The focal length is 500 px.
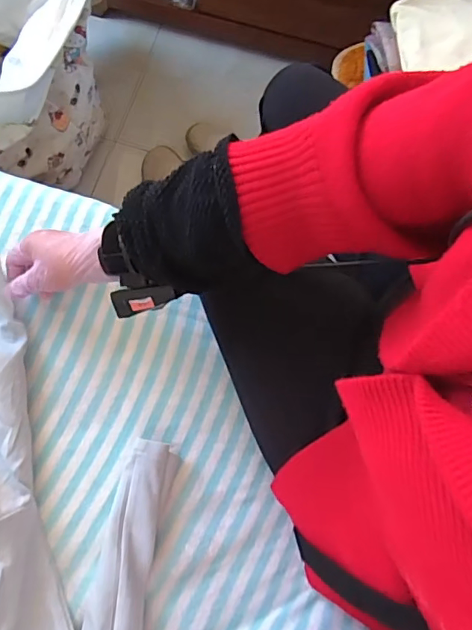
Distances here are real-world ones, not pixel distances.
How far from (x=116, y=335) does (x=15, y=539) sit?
0.716 feet

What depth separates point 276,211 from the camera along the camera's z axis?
14.67 inches

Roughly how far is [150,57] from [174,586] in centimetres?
107.5

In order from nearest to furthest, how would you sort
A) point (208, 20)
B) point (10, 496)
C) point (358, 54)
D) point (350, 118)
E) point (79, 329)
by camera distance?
point (350, 118)
point (10, 496)
point (79, 329)
point (358, 54)
point (208, 20)

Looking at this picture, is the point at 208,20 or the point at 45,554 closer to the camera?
the point at 45,554

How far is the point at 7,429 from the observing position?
0.516 metres

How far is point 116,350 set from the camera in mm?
580

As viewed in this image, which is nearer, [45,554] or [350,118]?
[350,118]

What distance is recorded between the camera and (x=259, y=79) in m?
1.157

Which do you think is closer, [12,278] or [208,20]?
[12,278]

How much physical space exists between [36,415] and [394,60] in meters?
0.794

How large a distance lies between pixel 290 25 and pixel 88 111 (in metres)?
0.518

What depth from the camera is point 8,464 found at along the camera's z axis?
512 mm

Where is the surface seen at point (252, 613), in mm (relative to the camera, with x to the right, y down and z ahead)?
(7, 283, 561)

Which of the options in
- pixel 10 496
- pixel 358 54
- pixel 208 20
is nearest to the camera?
pixel 10 496

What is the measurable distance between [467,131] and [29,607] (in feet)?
1.758

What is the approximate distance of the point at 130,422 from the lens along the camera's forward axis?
22.46 inches

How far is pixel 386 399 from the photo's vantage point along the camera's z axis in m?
0.325

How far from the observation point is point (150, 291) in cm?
48.5

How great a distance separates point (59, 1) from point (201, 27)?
45.9 cm

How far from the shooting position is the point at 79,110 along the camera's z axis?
2.844ft

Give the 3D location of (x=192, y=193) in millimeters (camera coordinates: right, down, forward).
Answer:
(-38, -101, 388)

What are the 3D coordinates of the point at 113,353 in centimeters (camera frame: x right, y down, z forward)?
(-14.7, 3.9, 57.9)
